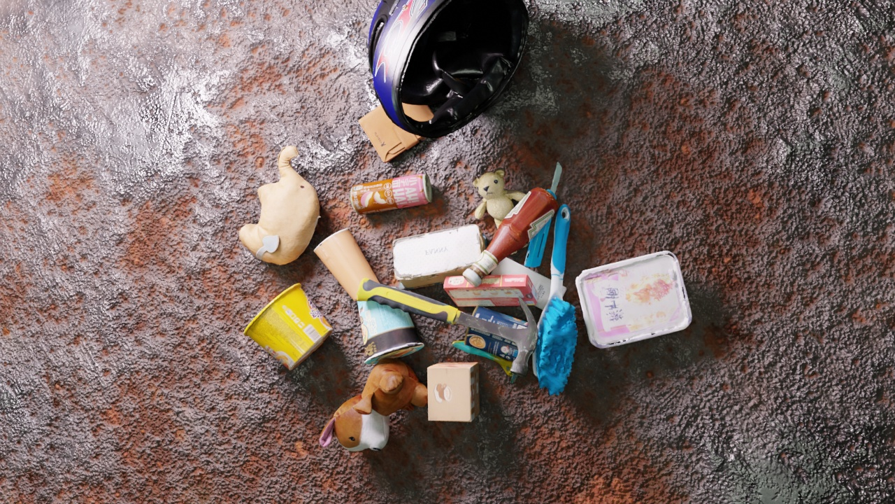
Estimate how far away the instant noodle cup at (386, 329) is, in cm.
117.3
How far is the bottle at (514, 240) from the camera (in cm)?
110.5
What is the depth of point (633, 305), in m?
1.066
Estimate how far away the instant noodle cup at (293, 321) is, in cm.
119.3
